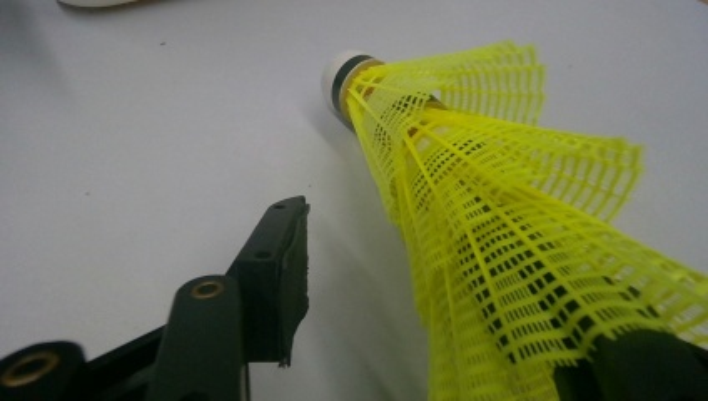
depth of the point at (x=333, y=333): 0.105 m
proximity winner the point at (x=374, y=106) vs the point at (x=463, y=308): The point at (x=463, y=308)
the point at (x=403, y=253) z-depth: 0.121 m
